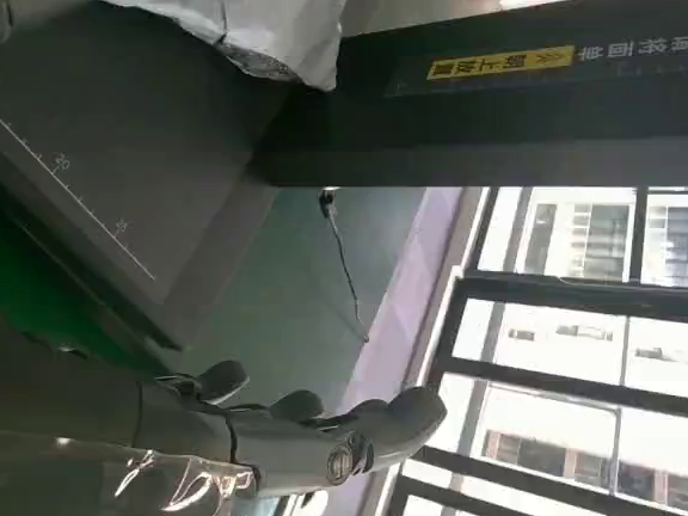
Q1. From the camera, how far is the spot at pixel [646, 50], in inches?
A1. Approx. 12.8 in

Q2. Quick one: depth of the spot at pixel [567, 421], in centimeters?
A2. Approx. 291.7 cm

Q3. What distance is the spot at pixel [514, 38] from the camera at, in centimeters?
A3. Approx. 37.6 cm

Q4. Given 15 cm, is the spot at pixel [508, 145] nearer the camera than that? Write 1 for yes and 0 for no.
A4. 0

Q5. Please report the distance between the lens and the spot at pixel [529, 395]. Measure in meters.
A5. Approx. 3.034 m

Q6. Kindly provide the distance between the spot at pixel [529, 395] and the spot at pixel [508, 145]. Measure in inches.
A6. Approx. 118.4 in

